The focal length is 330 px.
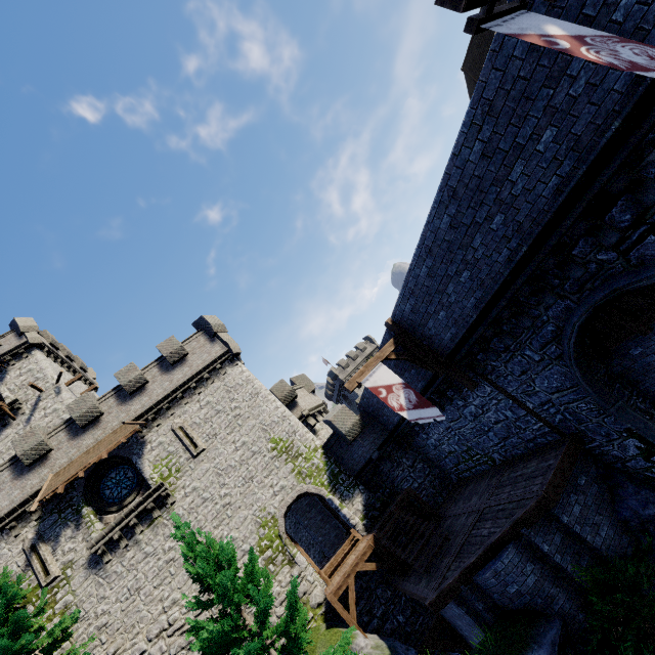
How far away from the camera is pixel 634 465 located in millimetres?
9609

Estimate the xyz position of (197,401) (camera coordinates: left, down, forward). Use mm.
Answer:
(8548, 4860, 21453)

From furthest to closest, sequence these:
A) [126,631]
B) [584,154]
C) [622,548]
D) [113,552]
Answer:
1. [113,552]
2. [126,631]
3. [622,548]
4. [584,154]

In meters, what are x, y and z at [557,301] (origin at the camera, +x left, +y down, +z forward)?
(-5.84, -0.66, 8.33)

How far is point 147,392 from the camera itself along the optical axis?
2120 cm

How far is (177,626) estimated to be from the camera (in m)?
15.0

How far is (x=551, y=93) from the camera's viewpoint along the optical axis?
18.8 ft

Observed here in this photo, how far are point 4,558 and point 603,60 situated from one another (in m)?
27.1

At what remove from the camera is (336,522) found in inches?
957

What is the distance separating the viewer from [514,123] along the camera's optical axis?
6.34 m

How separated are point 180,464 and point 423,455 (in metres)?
14.4

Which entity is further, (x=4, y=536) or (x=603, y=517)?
(x=4, y=536)

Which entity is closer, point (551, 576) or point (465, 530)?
point (551, 576)

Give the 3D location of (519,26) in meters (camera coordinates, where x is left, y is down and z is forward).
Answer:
(-2.12, -3.33, 3.62)

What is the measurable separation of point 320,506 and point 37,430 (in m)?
19.1

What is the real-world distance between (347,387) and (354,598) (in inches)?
399

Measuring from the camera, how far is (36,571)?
52.9 ft

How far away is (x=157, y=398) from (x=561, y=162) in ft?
74.4

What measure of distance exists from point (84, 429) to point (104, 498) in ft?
13.9

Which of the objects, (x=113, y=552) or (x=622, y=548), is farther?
(x=113, y=552)

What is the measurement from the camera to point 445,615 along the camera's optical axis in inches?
529

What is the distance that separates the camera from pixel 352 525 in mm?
17922

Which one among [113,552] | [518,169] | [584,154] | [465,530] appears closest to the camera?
[584,154]
